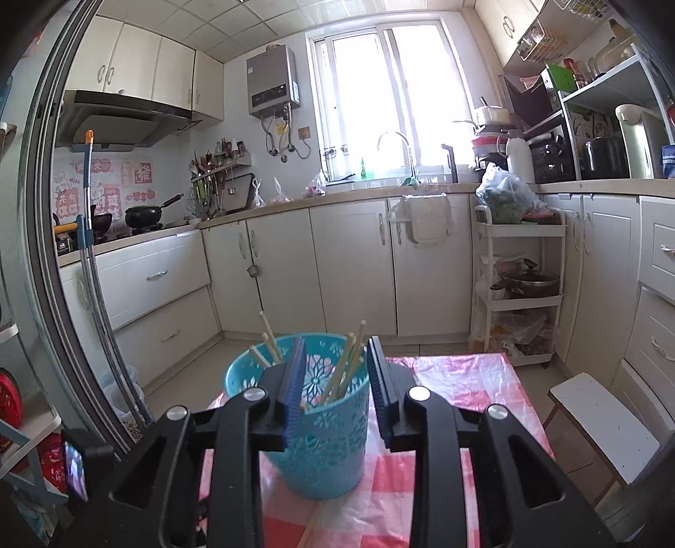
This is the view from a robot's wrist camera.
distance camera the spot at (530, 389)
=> The spot at (530, 389) sits 739 millimeters from the camera.
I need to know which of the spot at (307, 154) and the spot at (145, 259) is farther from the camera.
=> Between the spot at (145, 259) and the spot at (307, 154), the one that lies farther from the camera is the spot at (307, 154).
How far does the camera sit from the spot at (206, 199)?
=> Looking through the camera, the spot at (206, 199) is about 1746 millimeters away.
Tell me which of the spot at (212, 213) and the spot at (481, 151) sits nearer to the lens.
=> Of the two, the spot at (212, 213) and the spot at (481, 151), the one nearest the camera is the spot at (481, 151).
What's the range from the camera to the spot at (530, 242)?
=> Along the camera's viewing axis, the spot at (530, 242) is 905 millimeters out.
